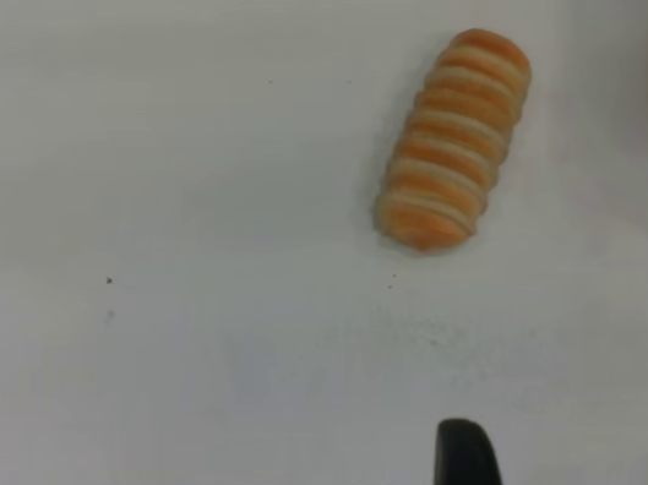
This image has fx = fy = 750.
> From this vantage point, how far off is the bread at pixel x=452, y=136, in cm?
Approximately 44.7cm.
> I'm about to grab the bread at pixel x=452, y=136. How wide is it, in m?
Close to 0.066m.
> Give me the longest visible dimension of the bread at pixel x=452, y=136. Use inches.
My estimate is 5.8in.
